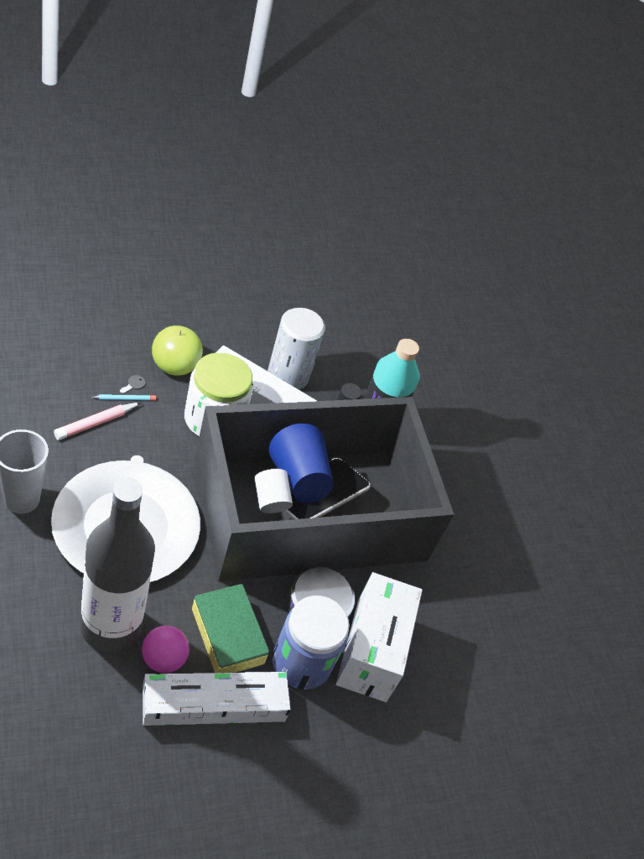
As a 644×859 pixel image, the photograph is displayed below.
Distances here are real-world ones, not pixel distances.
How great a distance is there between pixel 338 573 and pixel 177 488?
0.826ft

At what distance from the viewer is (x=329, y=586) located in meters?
1.365

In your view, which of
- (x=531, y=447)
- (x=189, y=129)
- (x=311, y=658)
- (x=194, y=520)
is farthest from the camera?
(x=189, y=129)

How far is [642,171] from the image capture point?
7.168 ft

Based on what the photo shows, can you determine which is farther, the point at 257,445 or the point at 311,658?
the point at 257,445

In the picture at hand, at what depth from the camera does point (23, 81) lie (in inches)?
75.87

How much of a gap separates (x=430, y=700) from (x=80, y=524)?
0.510 m

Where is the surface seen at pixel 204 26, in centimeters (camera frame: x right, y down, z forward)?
(-24.5, -83.7, 216.6)

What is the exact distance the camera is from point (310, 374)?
5.251 ft

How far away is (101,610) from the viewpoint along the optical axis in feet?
3.942

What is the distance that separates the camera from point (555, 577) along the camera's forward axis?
4.907 ft

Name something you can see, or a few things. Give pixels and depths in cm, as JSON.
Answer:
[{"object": "sponge", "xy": [230, 630], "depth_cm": 129.8}, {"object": "key", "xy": [134, 383], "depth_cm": 154.4}]

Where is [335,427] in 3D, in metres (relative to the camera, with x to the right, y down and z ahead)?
(0.020, -0.003, 1.483)

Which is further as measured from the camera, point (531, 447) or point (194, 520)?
point (531, 447)

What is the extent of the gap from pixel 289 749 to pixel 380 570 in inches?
11.42

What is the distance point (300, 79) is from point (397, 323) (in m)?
0.676

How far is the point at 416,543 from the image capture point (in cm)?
141.5

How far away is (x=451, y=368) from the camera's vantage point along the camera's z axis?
170.9 cm
